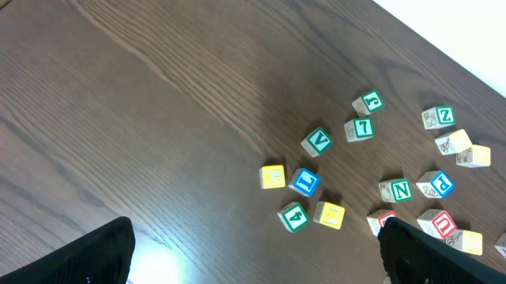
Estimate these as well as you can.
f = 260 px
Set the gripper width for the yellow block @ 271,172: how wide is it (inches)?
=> around 1.3 in
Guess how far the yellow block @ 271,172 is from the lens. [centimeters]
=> around 35.2 cm
